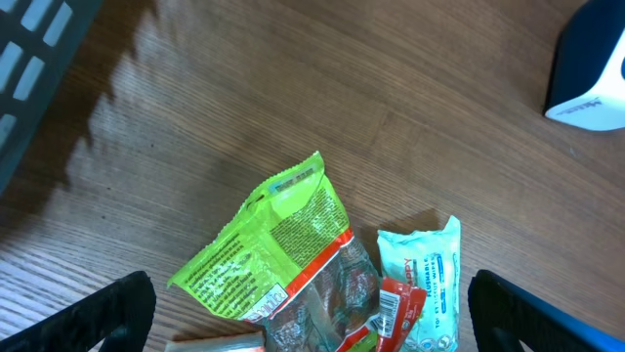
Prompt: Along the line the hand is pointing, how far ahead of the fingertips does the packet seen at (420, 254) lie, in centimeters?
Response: 14.0 cm.

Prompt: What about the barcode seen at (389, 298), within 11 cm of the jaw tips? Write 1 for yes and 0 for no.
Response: 0

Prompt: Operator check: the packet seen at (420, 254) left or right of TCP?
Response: Right.

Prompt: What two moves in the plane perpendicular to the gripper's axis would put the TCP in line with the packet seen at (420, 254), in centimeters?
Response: Right by 9.1 cm, down by 10.4 cm.

